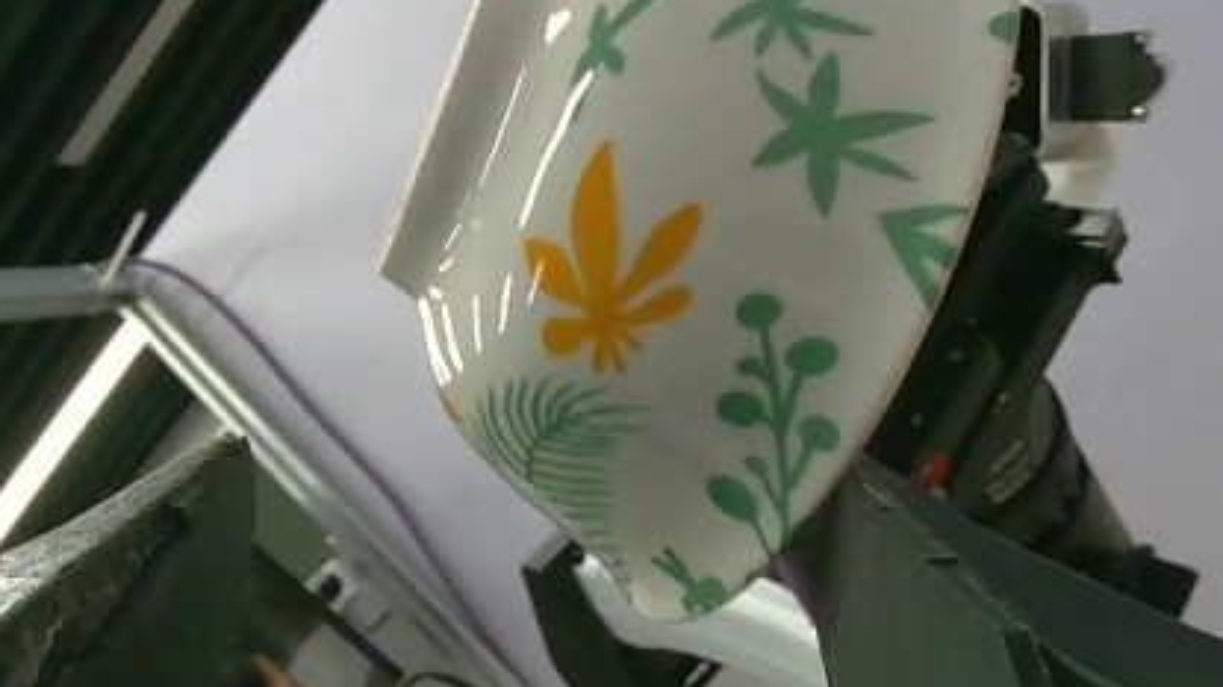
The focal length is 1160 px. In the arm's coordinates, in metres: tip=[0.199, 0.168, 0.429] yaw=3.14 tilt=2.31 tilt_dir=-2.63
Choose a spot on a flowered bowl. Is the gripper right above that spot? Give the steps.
Flowered bowl: pixel (705, 160)
Going straight down, the gripper lands at: (527, 461)
Offset right in the image ≈ 0.037 m
Offset up in the image ≈ -0.024 m, ignoring height (the point only appears above the landing spot because of the viewpoint)
Image right, in the arm's axes = (cos(yaw), sin(yaw)) = (cos(3.14), sin(3.14)) = (-1.000, 0.002)
Image up, in the arm's axes = (-sin(yaw), cos(yaw)) = (-0.002, -1.000)
Move = offset right × image right + offset up × image up = 0.037 × (-1.000, 0.002) + (-0.024) × (-0.002, -1.000) = (-0.037, 0.024) m
Target = tip + move = (0.199, 0.168) + (-0.037, 0.024) = (0.162, 0.192) m
Distance to move = √((-0.037)² + 0.024²) = 0.044 m
Lined up (within 0.02 m)? 0.044 ≥ 0.02, so no
